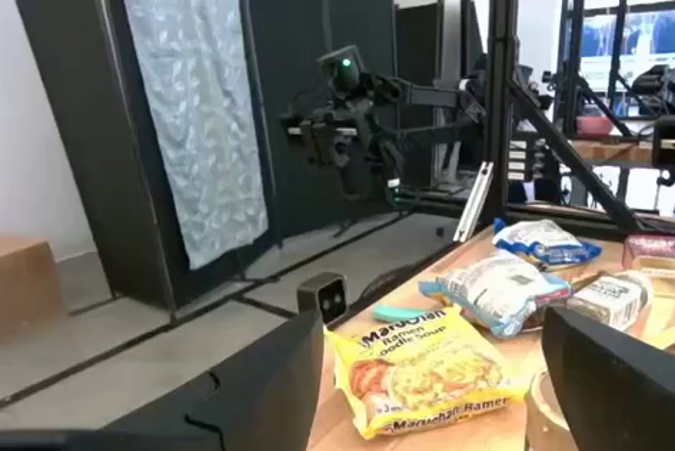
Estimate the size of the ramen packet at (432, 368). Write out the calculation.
Real size ~ 13.6 cm
Edge pixels: (337, 389), (501, 353)
Size in pixels = sqrt((501 - 337)**2 + (389 - 353)**2) = 168 px
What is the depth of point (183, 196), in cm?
242.6
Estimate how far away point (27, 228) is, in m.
2.495
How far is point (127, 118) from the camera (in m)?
2.130
